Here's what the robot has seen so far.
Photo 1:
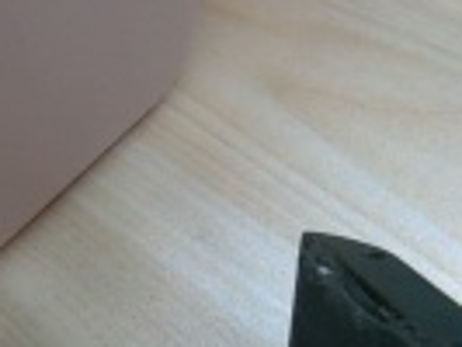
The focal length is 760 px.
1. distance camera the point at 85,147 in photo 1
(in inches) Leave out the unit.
6.0
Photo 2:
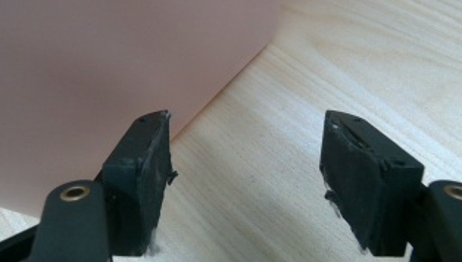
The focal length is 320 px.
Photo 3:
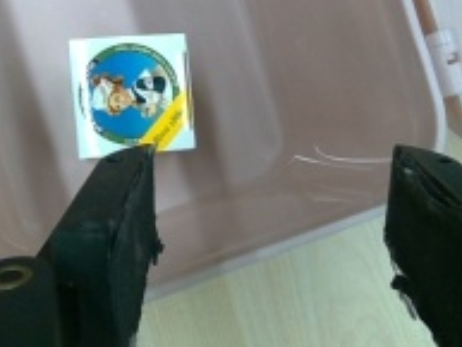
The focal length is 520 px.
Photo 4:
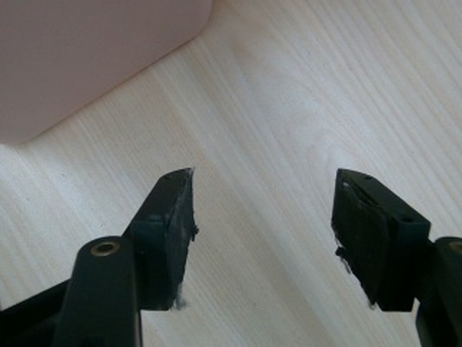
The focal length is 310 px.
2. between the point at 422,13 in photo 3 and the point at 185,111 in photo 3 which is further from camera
point at 185,111 in photo 3
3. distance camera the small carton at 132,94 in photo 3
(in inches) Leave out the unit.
7.7
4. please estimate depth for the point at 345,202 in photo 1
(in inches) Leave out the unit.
6.5
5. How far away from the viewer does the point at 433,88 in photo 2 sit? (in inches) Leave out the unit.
5.9
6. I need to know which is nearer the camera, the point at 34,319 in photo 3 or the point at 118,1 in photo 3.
point at 34,319 in photo 3
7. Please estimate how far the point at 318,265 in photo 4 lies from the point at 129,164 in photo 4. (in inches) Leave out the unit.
5.1
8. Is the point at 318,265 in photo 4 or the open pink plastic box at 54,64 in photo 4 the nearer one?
open pink plastic box at 54,64 in photo 4
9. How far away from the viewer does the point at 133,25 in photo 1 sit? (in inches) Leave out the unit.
5.7
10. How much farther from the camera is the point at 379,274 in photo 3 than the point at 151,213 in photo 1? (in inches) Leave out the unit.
5.2
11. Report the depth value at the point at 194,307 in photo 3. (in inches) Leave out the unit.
10.6
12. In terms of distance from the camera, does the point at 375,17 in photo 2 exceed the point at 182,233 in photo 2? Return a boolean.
true
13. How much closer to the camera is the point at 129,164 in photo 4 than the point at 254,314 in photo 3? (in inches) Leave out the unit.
3.7
